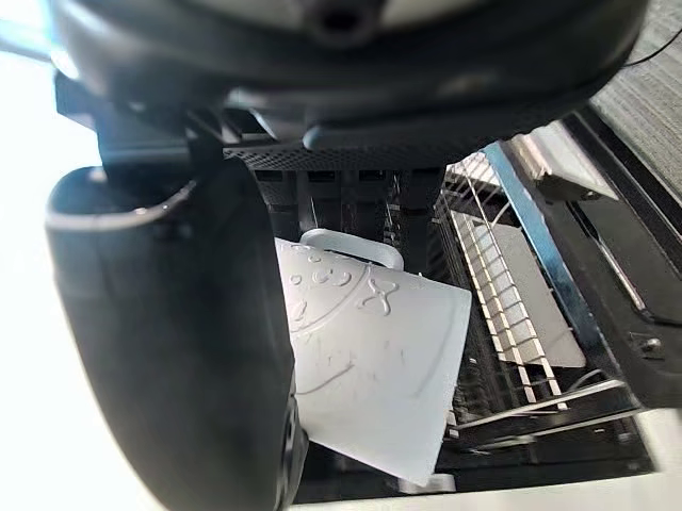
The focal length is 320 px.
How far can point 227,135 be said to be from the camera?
0.196 ft

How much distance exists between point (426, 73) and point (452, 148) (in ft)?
0.104

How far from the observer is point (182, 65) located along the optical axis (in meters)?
0.042

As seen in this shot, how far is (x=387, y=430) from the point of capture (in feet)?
0.275

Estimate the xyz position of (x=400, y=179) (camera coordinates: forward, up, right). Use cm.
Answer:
(12.0, 3.0, 2.1)

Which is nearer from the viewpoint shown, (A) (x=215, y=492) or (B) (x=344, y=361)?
(A) (x=215, y=492)

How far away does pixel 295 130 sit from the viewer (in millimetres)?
55

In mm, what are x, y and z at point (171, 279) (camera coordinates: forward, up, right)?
(47, -3, -26)

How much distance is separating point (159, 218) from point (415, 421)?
3.02 inches

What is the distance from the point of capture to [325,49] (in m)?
0.042

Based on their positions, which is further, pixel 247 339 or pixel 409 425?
pixel 409 425

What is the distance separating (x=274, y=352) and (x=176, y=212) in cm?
3.3

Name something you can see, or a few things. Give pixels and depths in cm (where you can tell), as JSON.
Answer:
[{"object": "rack", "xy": [513, 330]}, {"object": "cup", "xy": [373, 373], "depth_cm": 9.0}]

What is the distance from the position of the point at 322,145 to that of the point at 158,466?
6.3 centimetres

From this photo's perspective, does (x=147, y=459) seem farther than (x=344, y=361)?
No

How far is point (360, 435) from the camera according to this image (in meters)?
0.083

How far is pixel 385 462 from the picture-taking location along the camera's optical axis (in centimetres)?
8.2

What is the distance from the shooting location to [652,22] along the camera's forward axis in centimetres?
67.7
